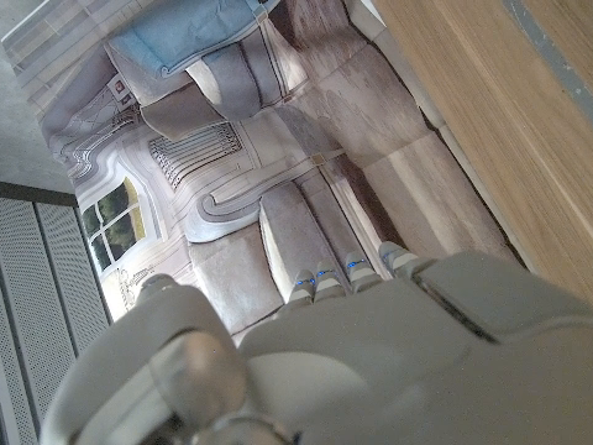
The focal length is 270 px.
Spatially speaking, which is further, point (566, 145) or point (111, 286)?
point (111, 286)

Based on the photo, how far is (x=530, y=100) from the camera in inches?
13.69

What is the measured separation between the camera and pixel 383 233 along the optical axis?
50.7 centimetres

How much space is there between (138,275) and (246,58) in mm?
524

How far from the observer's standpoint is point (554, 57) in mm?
296

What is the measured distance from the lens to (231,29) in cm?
63.4

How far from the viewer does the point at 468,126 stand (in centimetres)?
49.5

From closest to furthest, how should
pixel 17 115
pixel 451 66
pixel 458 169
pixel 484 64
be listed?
pixel 484 64 < pixel 451 66 < pixel 458 169 < pixel 17 115

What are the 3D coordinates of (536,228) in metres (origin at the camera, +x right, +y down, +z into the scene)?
(0.365, 0.009, 0.447)

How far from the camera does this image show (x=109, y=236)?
655mm

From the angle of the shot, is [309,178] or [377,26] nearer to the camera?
[309,178]

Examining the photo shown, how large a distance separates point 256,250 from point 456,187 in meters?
0.387

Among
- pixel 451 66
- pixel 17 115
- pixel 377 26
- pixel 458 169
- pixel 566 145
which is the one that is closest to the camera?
pixel 566 145

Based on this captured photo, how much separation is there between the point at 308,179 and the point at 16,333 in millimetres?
1292

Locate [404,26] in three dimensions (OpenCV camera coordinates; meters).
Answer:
(0.197, -0.332, 0.540)

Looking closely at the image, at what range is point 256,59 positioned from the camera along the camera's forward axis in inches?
25.40

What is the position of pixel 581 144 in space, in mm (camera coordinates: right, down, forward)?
(294, -74, 311)

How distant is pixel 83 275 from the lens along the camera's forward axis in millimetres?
1310

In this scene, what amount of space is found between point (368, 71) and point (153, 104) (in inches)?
20.93

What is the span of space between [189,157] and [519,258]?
65.8cm

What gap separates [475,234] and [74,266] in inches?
64.62

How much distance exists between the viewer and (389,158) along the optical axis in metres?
0.544

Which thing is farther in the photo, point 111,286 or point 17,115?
point 17,115
